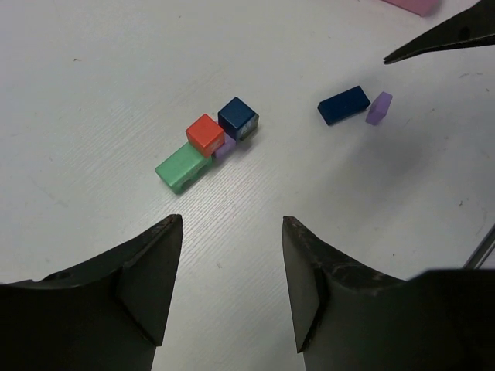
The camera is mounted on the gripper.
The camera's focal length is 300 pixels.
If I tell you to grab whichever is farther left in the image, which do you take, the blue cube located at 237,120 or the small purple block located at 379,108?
The blue cube
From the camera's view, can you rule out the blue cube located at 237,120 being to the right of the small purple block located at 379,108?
Yes
